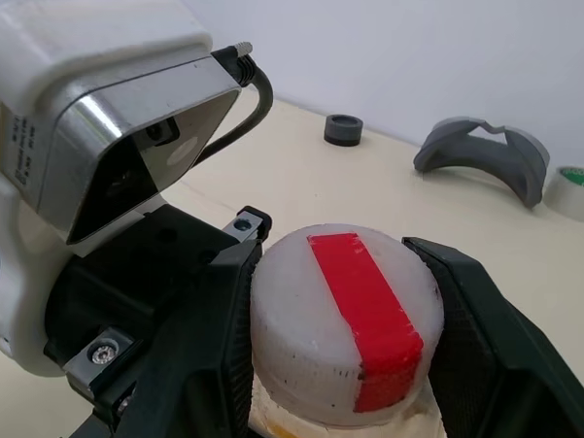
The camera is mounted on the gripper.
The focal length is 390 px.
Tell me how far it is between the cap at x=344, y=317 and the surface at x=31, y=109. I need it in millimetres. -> 63 millimetres
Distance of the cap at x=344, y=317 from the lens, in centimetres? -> 6.7 centimetres
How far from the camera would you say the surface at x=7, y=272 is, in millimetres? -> 99 millimetres
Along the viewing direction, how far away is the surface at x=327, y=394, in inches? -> 2.6 inches
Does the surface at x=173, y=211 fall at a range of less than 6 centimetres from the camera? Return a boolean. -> false
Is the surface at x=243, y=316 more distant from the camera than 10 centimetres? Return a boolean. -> false
